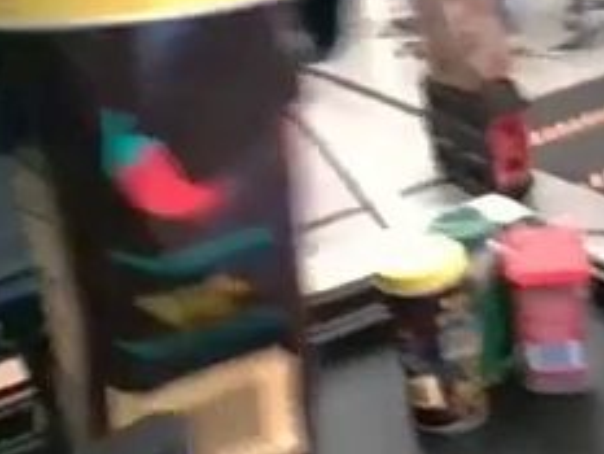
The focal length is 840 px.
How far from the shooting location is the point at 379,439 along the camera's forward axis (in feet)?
1.69

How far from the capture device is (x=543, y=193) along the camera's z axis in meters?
3.07

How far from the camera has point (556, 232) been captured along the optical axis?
1.764 ft

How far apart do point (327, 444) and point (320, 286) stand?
0.19 m

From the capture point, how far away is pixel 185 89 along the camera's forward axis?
12.9 cm

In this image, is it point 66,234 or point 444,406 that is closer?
point 66,234

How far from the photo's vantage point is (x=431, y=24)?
3.18 meters

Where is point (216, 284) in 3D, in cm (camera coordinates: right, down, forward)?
(-1.4, 1.0, 13.9)

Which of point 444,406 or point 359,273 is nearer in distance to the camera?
point 444,406

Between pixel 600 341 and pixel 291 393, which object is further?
pixel 600 341

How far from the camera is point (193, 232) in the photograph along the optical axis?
0.14 metres

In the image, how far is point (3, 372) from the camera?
0.70 meters

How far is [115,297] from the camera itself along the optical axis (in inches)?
5.41

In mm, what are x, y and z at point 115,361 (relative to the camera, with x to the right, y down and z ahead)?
(-30, 22, 140)

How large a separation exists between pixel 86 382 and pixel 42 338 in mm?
434

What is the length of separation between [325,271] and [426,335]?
261 millimetres

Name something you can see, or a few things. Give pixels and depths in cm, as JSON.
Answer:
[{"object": "yellow-lidded jar", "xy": [434, 333], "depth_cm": 47.9}, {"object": "red-lidded jar", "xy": [545, 307], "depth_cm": 48.9}, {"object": "held jar", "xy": [154, 224], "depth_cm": 13.4}]
